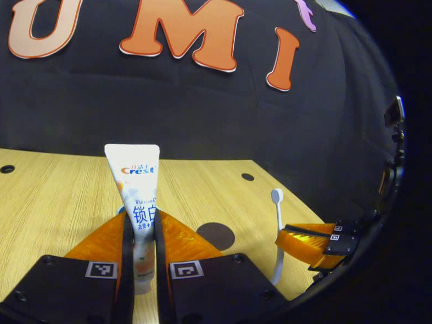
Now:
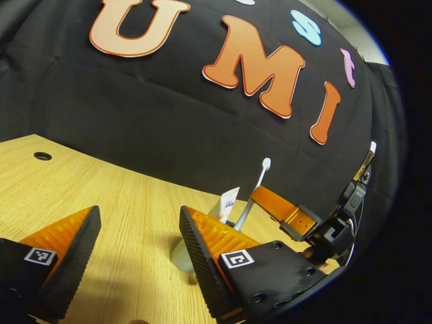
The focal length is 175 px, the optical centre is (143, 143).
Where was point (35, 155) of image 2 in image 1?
[1, 170]
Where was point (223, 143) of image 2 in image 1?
[164, 112]
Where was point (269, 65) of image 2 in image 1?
[197, 21]
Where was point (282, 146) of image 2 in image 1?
[235, 99]
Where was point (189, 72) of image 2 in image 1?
[107, 52]
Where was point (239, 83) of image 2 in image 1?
[164, 48]
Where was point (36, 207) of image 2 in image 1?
[8, 216]
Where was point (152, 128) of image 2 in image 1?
[89, 115]
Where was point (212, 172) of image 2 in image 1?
[163, 141]
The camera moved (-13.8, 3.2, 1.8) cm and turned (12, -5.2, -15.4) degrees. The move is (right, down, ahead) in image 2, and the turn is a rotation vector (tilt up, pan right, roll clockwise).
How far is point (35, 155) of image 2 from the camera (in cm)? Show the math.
Match in image 1: (1, 170)
Lens distortion: too large to triangulate
Depth: about 44.2 cm
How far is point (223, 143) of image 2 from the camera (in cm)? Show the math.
Match in image 1: (164, 112)
Lens distortion: too large to triangulate
Depth: about 55.4 cm
